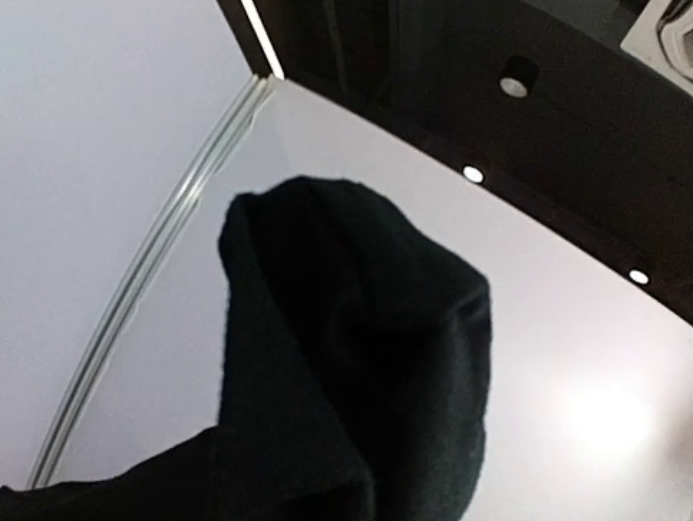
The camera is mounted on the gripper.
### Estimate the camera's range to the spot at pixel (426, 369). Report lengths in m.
0.10

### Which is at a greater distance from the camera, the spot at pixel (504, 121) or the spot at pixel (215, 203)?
spot at pixel (504, 121)

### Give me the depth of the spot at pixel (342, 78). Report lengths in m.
3.02

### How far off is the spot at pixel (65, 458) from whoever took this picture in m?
0.71

